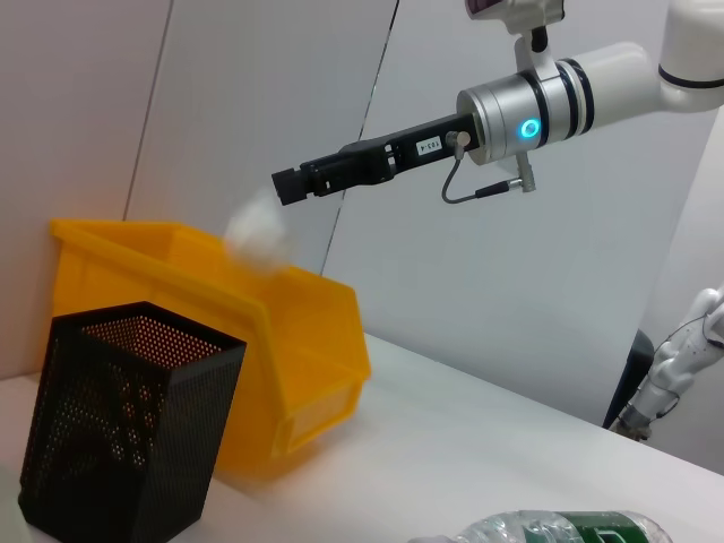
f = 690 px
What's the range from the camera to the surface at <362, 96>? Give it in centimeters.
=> 88.6cm
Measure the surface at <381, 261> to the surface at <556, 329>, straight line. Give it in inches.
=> 9.4in
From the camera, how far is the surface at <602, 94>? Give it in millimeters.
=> 474mm
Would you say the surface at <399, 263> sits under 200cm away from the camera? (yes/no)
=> Yes
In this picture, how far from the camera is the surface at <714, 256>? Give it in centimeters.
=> 231.5cm
